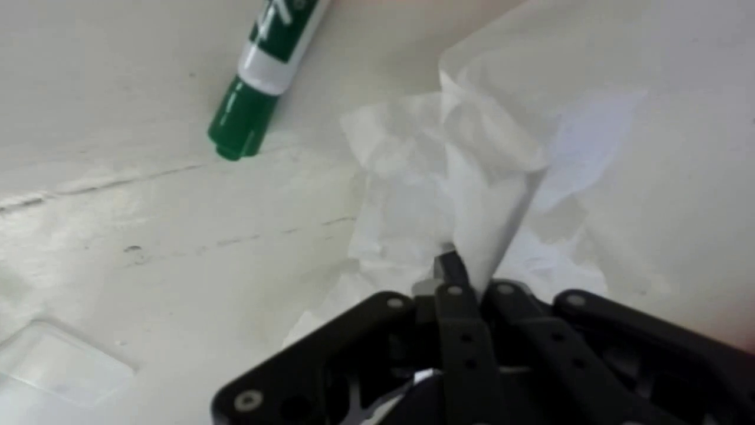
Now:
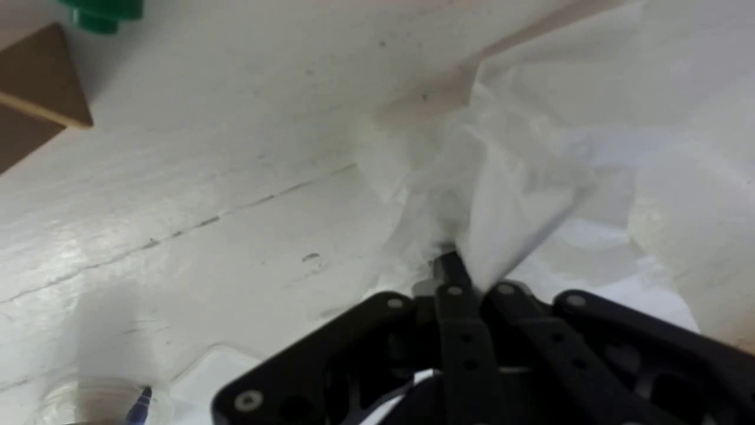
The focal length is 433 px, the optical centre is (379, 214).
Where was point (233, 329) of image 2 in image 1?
[55, 307]
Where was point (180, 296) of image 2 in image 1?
[0, 268]
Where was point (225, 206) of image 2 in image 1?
[46, 190]
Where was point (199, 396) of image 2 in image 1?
[19, 371]
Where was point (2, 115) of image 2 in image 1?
out of view
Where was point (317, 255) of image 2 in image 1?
[139, 247]
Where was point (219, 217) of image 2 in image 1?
[42, 199]
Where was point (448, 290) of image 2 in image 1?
on the gripper
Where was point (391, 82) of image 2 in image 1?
[201, 107]
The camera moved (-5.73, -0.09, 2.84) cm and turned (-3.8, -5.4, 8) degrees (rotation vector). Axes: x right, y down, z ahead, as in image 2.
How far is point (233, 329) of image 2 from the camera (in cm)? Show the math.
Match in image 1: (55, 307)
Lens distortion: small
Corrected for the turn = (55, 307) rotated by (3.8, 5.4, -8) degrees = (131, 311)
Disparity in x = 131 − 233 = -102 px
Pixels from centre = 131 − 379 = -248 px
Depth = (focal length × move right − pixels from centre × move ahead) / disparity = (433 × (-5.73) − (-248) × 2.84) / (-102) = (-2481.09 − (-704.32)) / (-102) = -1776.77 / (-102) = 17.4 cm
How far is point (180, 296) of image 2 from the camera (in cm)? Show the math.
Match in image 1: (0, 268)
Lens distortion: small
Corrected for the turn = (0, 268) rotated by (3.8, 5.4, -8) degrees = (78, 282)
Disparity in x = 78 − 180 = -102 px
Pixels from centre = 78 − 379 = -301 px
Depth = (focal length × move right − pixels from centre × move ahead) / disparity = (433 × (-5.73) − (-301) × 2.84) / (-102) = (-2481.09 − (-854.84)) / (-102) = -1626.25 / (-102) = 15.9 cm
